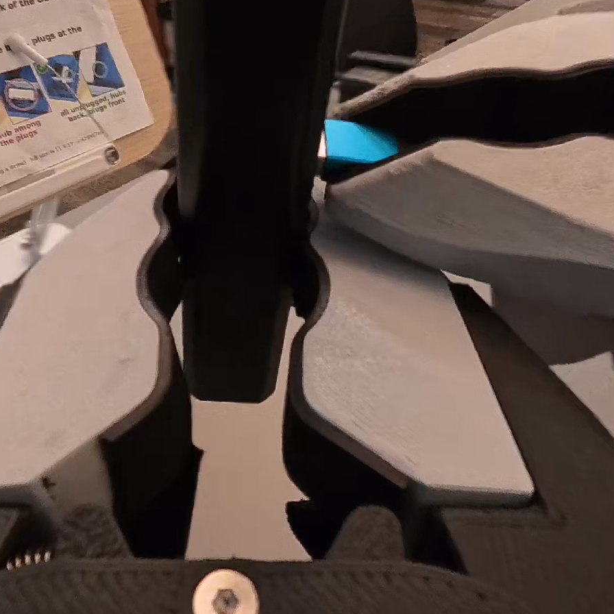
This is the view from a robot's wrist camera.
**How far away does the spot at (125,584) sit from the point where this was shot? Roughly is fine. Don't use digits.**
five centimetres

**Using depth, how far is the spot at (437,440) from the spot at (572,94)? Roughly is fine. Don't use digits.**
seven centimetres

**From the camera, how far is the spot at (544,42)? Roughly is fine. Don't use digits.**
eleven centimetres

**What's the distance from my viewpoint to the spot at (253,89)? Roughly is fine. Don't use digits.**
eight centimetres

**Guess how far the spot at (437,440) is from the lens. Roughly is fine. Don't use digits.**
seven centimetres

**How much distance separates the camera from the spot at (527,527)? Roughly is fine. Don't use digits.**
seven centimetres

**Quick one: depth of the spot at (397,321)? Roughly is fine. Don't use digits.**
nine centimetres

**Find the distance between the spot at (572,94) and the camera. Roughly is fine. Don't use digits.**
eleven centimetres

